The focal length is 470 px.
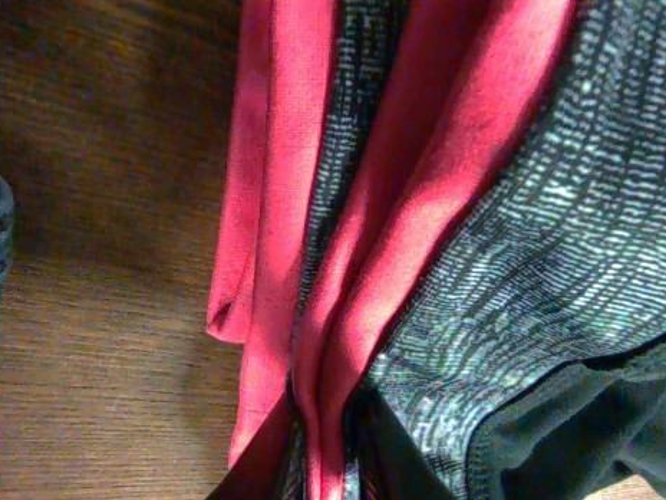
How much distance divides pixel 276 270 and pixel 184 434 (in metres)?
0.056

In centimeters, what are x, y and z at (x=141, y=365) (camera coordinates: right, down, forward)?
(-4.1, 2.5, 10.0)

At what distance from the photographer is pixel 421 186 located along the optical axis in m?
0.073

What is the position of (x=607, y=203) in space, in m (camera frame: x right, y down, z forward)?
(0.043, -0.007, 0.072)

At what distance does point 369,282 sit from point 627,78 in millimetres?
48

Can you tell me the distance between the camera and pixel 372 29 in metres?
0.069

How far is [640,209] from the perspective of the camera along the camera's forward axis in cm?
7.3

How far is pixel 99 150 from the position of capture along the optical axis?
0.263 feet

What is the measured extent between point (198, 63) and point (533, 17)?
53 millimetres

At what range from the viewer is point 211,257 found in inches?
3.76

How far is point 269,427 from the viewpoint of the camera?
0.076 metres

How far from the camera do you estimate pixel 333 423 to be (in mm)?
84

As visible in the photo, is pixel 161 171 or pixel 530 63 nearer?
pixel 530 63

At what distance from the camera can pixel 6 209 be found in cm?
6.7

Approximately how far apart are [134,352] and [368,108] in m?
0.069

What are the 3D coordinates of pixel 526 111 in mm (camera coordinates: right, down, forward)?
(28, -20, 67)

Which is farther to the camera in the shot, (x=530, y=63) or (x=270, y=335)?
(x=270, y=335)

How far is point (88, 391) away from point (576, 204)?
0.101 metres

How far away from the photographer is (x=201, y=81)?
0.081 metres
